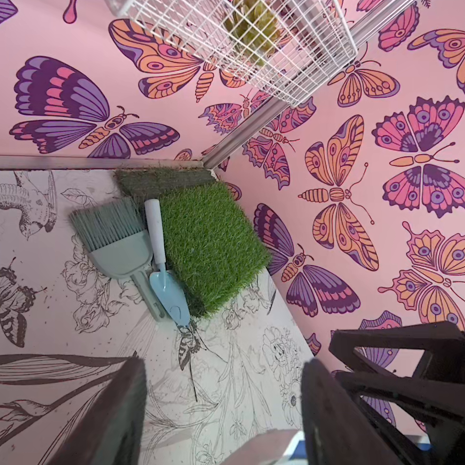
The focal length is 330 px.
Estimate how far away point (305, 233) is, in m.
0.82
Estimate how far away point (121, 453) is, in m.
0.08
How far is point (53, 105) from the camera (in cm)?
43.7
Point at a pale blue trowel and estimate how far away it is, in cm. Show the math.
Location: (166, 285)
Edges: (144, 207), (176, 323)
Apparent size = √((176 − 144)² + (323 − 207)²) = 120 px
True size ≈ 18.4 cm
Distance = focal length × true size ÷ apparent size = 330 × 18.4 ÷ 120 = 50.6 cm
